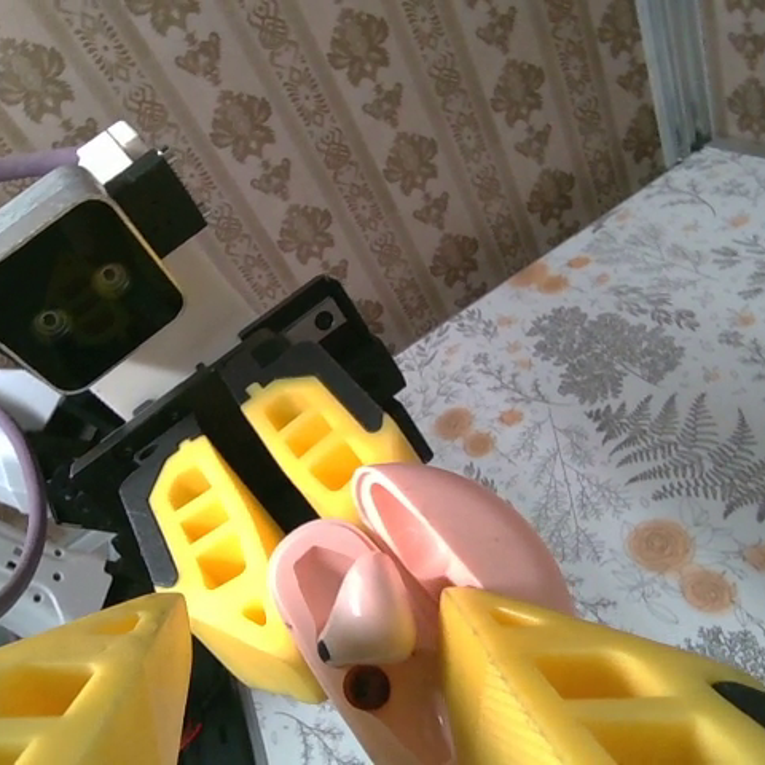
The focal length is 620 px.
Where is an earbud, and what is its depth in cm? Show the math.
Position in the image: (370, 628)
Endpoints: (366, 555), (366, 663)
Span in the image = 663 - 555 = 108 px
Actual span: about 1.6 cm
Depth = focal length * actual span / span in the image = 620 * 1.6 / 108 = 9.2 cm
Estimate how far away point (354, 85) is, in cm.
64.0
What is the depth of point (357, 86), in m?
0.642
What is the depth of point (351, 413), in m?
0.140
